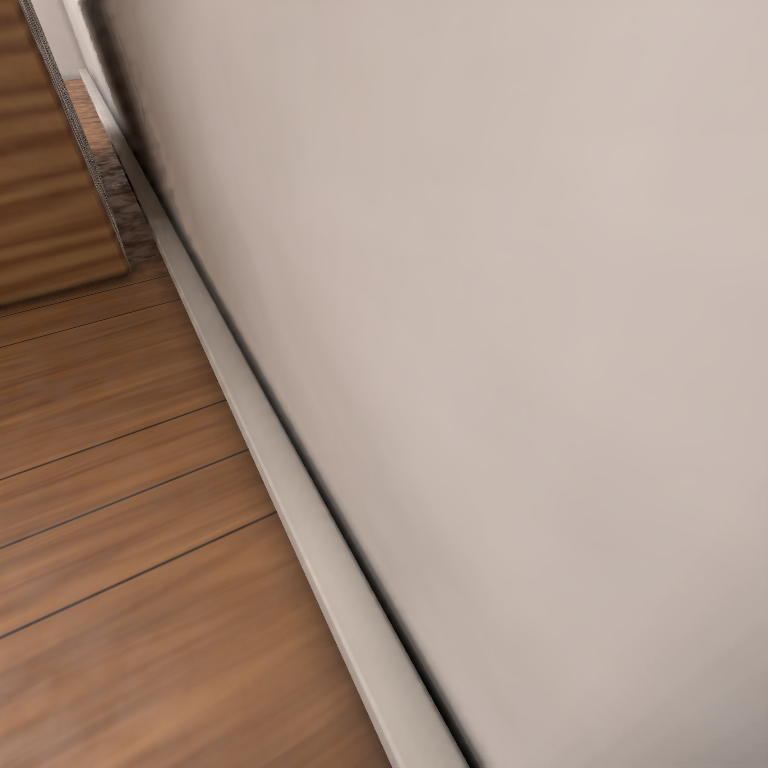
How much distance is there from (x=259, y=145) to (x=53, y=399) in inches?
28.74

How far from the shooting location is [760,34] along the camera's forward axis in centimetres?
7.7

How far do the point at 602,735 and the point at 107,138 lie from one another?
266.5 cm

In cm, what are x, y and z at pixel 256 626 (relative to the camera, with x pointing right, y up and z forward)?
(-14.7, -27.9, 54.2)

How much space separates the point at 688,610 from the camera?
133mm

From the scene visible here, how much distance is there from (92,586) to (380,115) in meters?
0.642

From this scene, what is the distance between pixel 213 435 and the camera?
2.509 feet

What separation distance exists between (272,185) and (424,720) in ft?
1.491

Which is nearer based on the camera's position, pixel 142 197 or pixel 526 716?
pixel 526 716

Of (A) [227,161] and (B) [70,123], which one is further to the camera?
(B) [70,123]

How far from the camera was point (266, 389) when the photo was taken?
76.9 cm

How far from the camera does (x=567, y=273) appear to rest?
13.0cm

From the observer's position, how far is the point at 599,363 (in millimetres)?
131

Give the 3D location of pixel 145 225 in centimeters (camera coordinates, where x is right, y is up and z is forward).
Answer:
(-70.7, 47.0, 139.7)

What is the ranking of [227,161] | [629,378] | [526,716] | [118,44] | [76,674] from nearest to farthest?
[629,378], [526,716], [227,161], [76,674], [118,44]

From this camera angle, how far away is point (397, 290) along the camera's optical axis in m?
0.225

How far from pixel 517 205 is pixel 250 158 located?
1.004 feet

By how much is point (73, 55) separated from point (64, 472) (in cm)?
385.4

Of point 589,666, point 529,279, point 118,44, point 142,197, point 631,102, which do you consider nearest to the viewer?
point 631,102

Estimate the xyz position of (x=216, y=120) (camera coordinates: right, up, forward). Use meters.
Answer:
(-0.154, 0.242, 0.433)

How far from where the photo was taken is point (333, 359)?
363mm

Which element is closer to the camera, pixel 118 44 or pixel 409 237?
pixel 409 237

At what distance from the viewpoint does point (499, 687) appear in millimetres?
289
